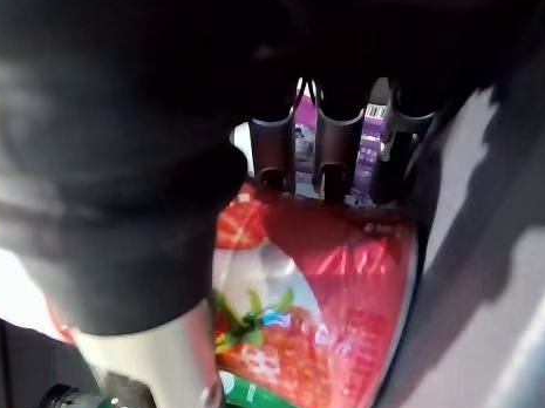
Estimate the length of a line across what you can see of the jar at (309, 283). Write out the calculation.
Actual span ≈ 5.4 cm
Edges: (286, 399), (325, 205)
Span in the image = √((325 − 286)² + (399 − 205)²) = 198 px
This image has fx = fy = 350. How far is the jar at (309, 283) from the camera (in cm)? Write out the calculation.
Distance from the camera = focal length × actual span ÷ span in the image = 350 × 5.4 ÷ 198 = 9.5 cm
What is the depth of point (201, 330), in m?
0.077
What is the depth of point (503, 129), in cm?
6.5
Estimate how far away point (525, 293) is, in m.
0.045
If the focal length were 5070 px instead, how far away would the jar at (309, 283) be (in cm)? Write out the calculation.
Distance from the camera = focal length × actual span ÷ span in the image = 5070 × 5.4 ÷ 198 = 138.3 cm
